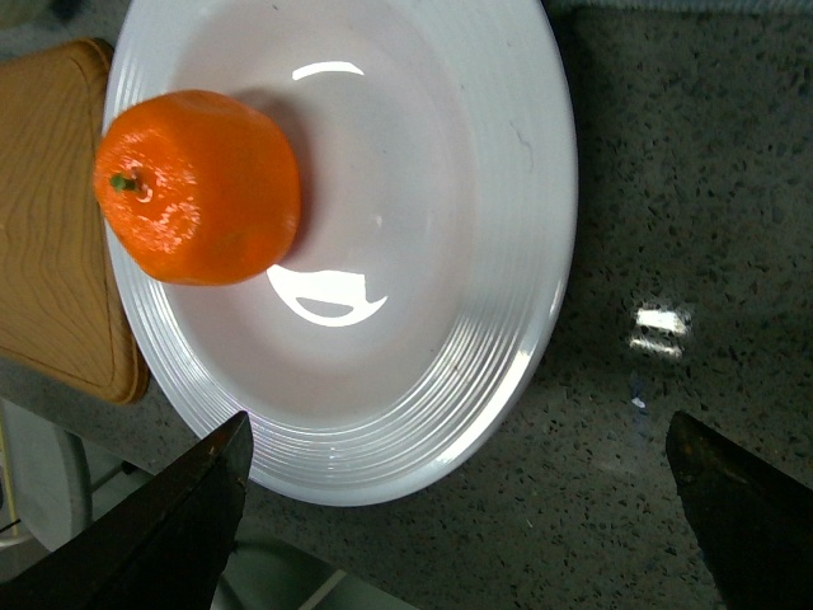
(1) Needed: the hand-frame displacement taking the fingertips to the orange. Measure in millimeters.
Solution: 76 left, 26 up and 86 forward
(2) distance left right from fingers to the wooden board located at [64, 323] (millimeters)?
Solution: 232 left
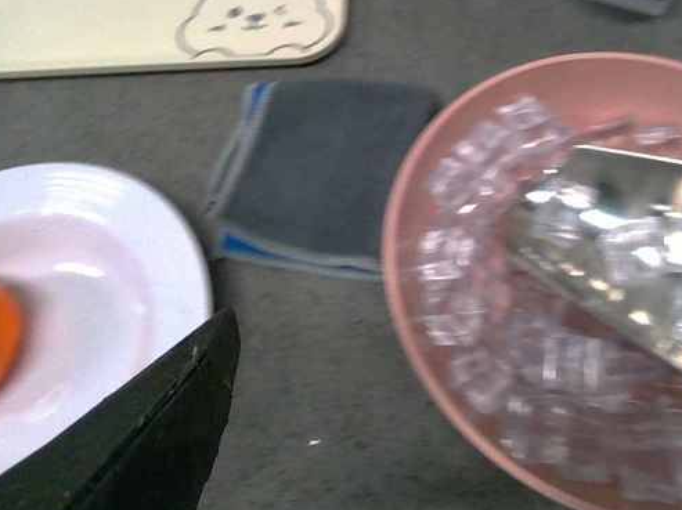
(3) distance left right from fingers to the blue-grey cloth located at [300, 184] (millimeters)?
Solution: 74 left
